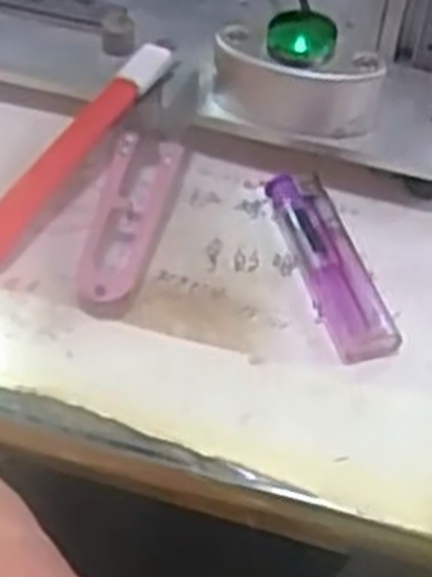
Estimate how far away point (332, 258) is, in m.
0.340
